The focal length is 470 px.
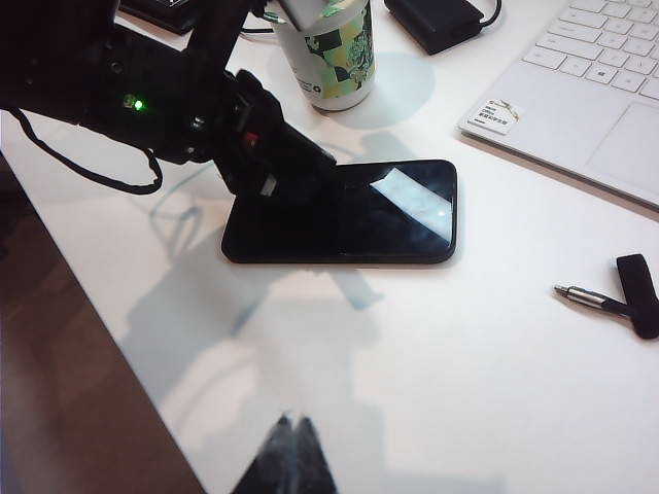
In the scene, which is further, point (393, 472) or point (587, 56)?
point (587, 56)

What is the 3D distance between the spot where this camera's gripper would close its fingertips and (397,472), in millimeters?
167

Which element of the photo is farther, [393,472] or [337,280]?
[337,280]

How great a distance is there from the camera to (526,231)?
0.969 ft

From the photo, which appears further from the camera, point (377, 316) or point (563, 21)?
point (563, 21)

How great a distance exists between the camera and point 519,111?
1.117 feet

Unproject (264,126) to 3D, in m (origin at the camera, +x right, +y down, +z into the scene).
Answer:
(-0.040, -0.067, 0.264)

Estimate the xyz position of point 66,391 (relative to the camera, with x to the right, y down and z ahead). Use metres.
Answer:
(-0.641, 0.348, 1.120)

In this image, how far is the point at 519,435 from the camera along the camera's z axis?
23.5 centimetres

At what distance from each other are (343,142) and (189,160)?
0.142 meters

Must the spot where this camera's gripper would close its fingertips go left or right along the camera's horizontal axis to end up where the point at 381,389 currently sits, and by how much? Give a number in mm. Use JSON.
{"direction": "right", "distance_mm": 35}

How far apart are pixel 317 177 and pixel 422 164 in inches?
2.95

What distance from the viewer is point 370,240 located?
30.5cm

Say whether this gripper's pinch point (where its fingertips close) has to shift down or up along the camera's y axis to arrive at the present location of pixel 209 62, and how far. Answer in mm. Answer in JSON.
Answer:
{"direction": "up", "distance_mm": 130}

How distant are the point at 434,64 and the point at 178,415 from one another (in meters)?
0.334

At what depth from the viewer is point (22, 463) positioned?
1.044 m

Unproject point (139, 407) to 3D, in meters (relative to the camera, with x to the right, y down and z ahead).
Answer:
(-0.442, 0.365, 1.062)

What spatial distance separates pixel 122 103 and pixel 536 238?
0.807 ft

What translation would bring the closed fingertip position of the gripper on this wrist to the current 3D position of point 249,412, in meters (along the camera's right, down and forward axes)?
(-0.041, 0.059, 0.175)

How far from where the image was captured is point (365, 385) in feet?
0.869

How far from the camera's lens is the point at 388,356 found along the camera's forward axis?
0.888ft

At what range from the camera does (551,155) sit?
0.313 metres

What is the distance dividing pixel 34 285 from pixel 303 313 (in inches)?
51.80

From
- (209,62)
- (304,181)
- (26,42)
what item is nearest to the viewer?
(26,42)

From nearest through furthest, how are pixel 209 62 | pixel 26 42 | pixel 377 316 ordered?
pixel 26 42 < pixel 209 62 < pixel 377 316

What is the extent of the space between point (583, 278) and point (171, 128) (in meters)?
0.243

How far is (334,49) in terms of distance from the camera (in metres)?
0.336
